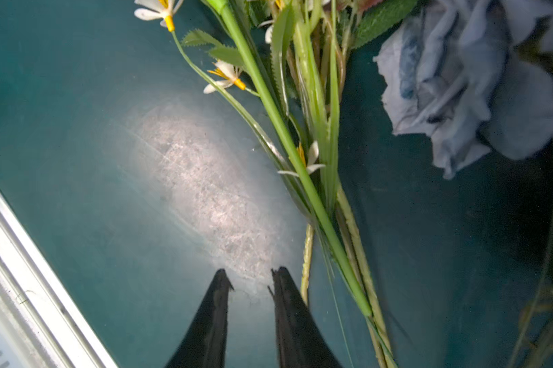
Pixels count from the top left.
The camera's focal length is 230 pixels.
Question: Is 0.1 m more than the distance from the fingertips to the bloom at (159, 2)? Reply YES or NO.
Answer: NO

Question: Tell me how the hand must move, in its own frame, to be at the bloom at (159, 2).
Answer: left 0.058 m, up 0.106 m and forward 0.113 m

